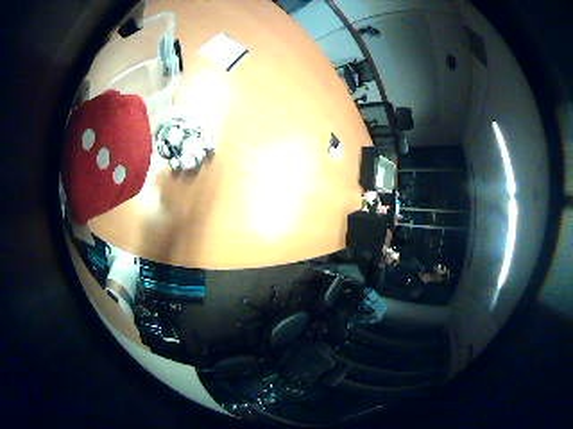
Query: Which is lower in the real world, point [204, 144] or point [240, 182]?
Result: Point [240, 182] is lower.
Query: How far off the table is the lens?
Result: It's 16.8 inches up.
